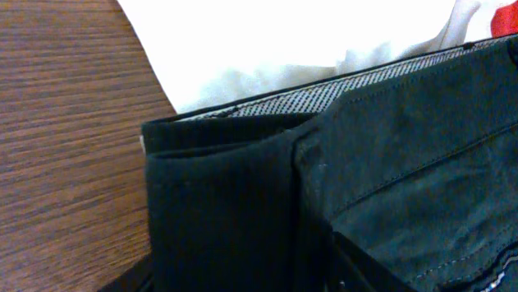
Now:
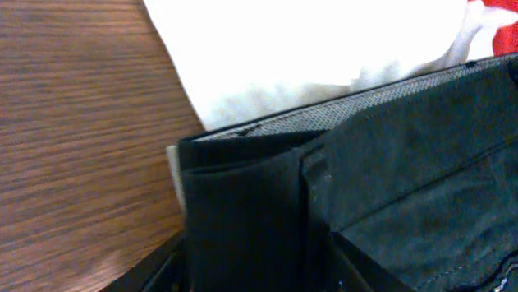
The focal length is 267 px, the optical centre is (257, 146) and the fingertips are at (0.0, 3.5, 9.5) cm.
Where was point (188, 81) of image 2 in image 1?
[157, 63]
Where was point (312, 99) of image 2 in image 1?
[294, 83]
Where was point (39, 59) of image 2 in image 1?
out of view
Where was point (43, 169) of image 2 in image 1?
out of view
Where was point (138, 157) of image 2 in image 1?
[105, 146]
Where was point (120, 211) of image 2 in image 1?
[80, 206]
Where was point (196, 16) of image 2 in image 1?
out of view
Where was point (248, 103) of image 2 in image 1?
[225, 88]
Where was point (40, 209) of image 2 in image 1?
out of view
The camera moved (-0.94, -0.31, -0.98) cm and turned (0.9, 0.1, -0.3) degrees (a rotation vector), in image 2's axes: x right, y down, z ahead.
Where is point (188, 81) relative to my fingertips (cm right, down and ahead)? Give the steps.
Same point in image 1: (157, 63)
Lens distortion: small
Without the rotation = (157, 63) rotated by (-0.9, -0.1, 0.3) degrees = (157, 67)
Shift in x = 157 - 188 = -31 px
Pixels from centre = 157 - 257 = -100 px
Depth = (focal length * move right - pixels from centre * move ahead) / shift = (267 * (-0.94) - (-100) * (-0.98)) / (-31) = (-250.98 - 98) / (-31) = -348.98 / (-31) = 11.3 cm
Right of the camera = (x - centre x) * depth / focal length = (188 - 257) * 11.3 / 267 = -2.9 cm
Down from the camera = (y - centre y) * depth / focal length = (81 - 146) * 11.3 / 267 = -2.8 cm
Offset = (right, down, depth) - fingertips = (-2.9, -2.8, 11.3) - (0.0, 3.5, 9.5) = (-2.9, -6.3, 1.8) cm
Between the fingers? no
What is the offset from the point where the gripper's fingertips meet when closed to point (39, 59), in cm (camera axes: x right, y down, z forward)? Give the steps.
Same point in image 1: out of view, so can't triangulate
Estimated depth: about 9.7 cm
Right of the camera = (x - centre x) * depth / focal length = (39 - 257) * 9.7 / 267 = -7.9 cm
Down from the camera = (y - centre y) * depth / focal length = (59 - 146) * 9.7 / 267 = -3.2 cm
Offset = (right, down, depth) - fingertips = (-7.9, -3.2, 9.7) - (0.0, 3.5, 9.5) = (-7.9, -6.7, 0.2) cm
Between the fingers? no
